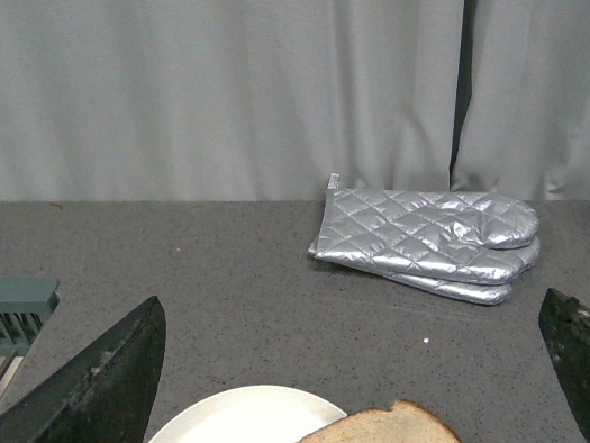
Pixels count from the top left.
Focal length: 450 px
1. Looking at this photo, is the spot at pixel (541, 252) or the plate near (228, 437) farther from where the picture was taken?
The spot at pixel (541, 252) is the more distant one.
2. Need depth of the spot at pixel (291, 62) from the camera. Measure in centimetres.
Approximately 54.3 cm.
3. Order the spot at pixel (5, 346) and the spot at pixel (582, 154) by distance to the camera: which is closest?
Closer: the spot at pixel (5, 346)
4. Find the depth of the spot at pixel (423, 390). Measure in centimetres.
It's about 38.5 cm away.
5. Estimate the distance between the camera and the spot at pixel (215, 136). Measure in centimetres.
Depth: 59.7 cm.
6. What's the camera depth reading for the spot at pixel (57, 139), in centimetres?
Maybe 60.0 cm.
